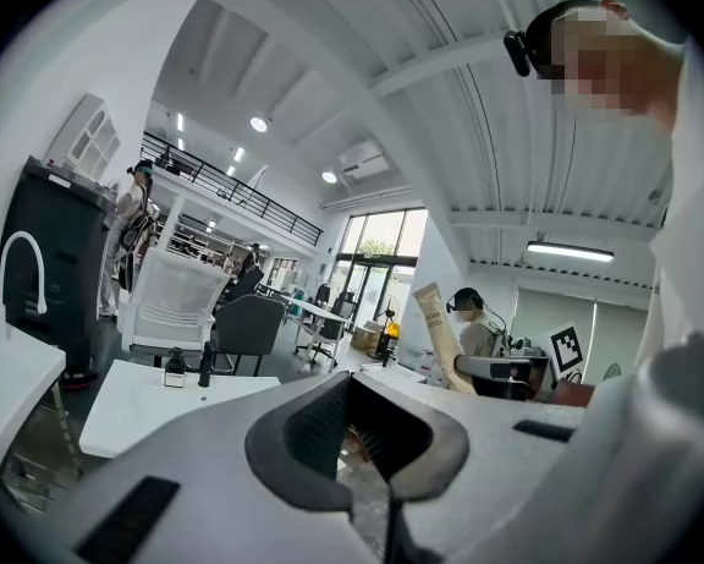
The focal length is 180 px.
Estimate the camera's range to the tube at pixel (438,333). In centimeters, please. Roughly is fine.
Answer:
approx. 25 centimeters
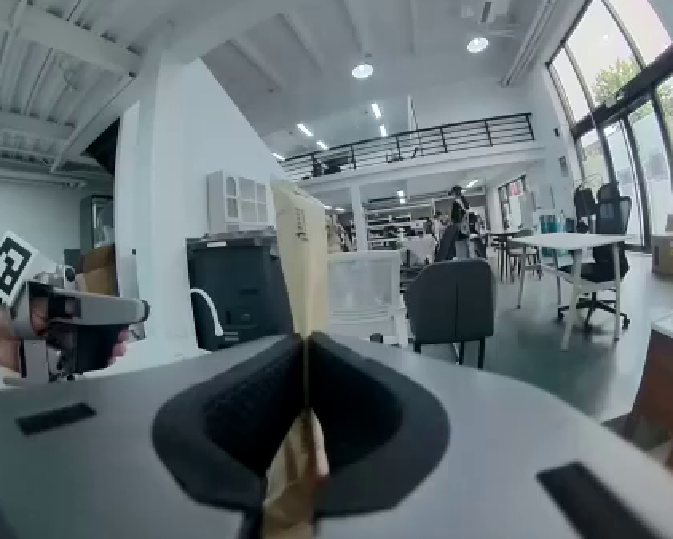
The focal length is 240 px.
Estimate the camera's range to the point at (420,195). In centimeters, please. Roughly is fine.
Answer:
approx. 628 centimeters
